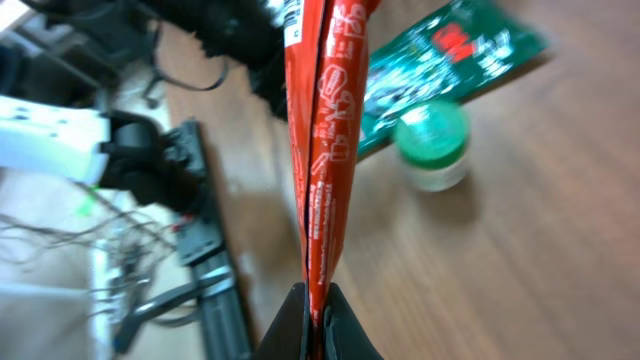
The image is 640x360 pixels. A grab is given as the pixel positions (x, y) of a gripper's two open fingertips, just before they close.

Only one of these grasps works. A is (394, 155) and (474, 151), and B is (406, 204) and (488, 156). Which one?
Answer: A

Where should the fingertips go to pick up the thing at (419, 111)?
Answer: [[390, 152], [478, 139]]

